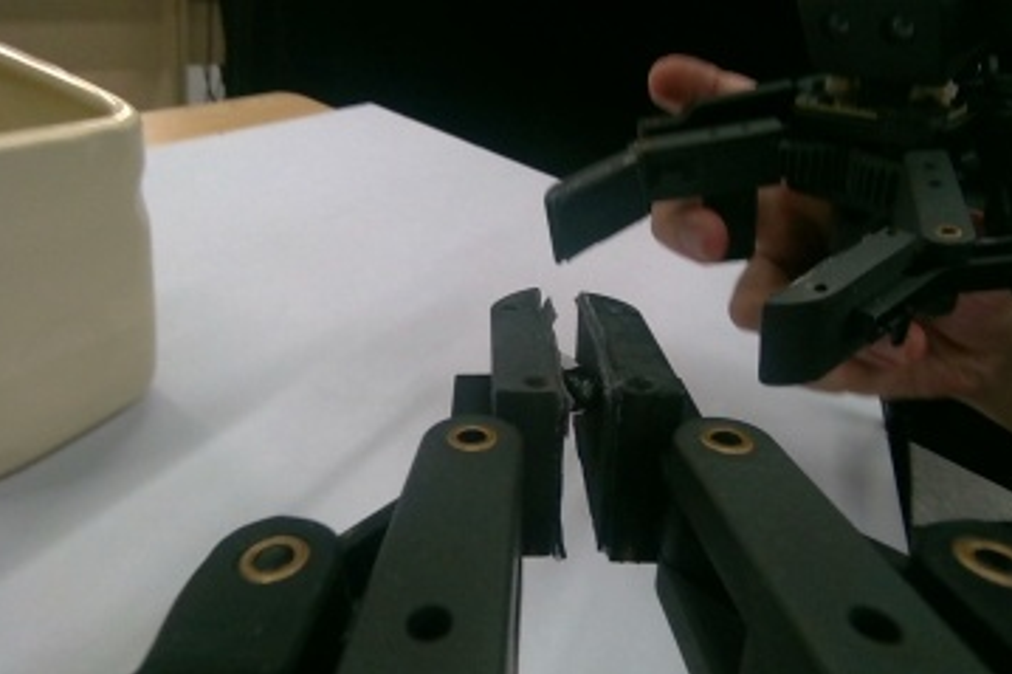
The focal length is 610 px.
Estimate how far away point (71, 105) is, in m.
0.190
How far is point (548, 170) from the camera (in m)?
1.258
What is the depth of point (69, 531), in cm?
18.6
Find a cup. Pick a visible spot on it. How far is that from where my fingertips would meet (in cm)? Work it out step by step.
Where the fingertips would meet: at (553, 349), depth ~ 11.2 cm
Cup: at (12, 266), depth ~ 15.9 cm
Ahead = object depth - fingertip depth = 15.9 - 11.2 = 4.7 cm
Right of the fingertips ~ -13.7 cm
Down from the fingertips ~ -2.1 cm
Total distance = sqrt(ahead**2 + right**2 + down**2) = sqrt(4.7**2 + (-13.7)**2 + (-2.1)**2) = 14.6 cm
